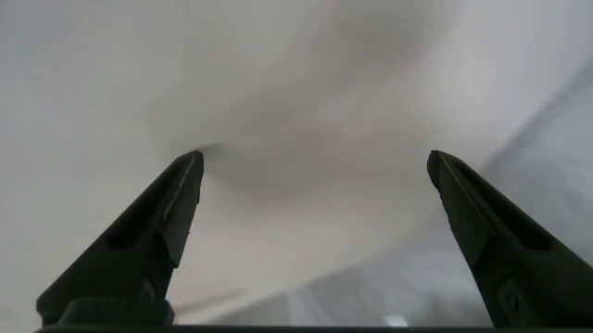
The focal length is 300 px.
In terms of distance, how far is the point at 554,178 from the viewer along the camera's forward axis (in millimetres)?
557

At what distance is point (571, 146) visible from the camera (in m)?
0.544

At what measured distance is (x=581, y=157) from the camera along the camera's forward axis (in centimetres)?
53.5

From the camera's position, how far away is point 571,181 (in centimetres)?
54.1

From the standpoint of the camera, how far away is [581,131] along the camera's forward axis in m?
0.537
